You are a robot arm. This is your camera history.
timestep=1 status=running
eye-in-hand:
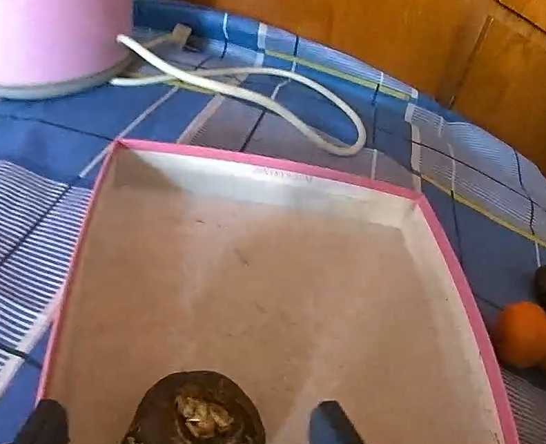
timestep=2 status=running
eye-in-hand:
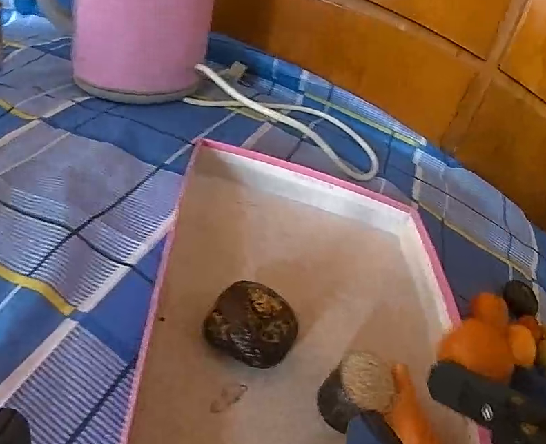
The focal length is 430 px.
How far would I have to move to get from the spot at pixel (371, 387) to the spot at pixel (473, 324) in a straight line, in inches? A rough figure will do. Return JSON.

{"value_in": 2}

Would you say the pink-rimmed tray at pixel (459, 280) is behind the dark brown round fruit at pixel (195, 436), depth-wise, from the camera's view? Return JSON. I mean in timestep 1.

{"value": true}

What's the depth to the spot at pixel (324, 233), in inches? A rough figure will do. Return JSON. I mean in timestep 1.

{"value_in": 10}

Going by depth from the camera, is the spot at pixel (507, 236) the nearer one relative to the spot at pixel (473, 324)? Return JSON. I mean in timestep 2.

{"value": false}

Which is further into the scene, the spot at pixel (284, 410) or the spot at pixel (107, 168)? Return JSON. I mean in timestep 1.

{"value": "spot at pixel (107, 168)"}

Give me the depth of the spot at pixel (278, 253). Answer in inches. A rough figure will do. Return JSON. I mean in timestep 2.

{"value_in": 11}

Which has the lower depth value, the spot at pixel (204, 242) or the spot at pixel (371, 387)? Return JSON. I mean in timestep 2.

{"value": "spot at pixel (371, 387)"}

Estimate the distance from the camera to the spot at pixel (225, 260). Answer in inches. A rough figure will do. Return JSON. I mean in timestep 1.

{"value_in": 8}

